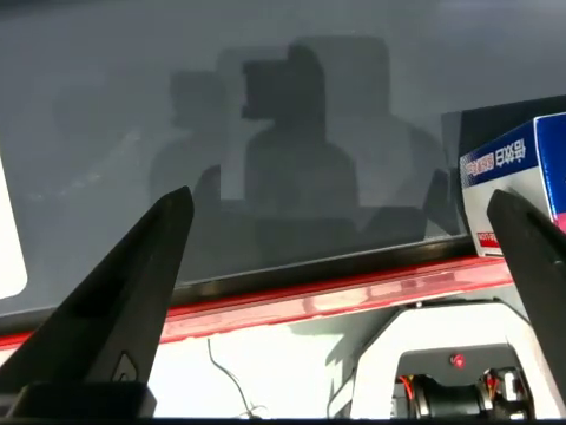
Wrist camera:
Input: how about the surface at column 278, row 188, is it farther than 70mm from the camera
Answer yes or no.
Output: yes
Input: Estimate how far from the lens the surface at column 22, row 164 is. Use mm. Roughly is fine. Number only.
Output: 182
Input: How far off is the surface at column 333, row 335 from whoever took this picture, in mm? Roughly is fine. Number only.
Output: 1015
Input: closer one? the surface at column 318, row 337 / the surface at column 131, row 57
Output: surface at column 131, row 57
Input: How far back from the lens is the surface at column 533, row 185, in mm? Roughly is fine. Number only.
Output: 112
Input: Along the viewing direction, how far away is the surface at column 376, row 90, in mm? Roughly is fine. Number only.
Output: 171
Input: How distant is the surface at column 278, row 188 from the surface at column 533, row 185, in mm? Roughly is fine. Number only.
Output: 98
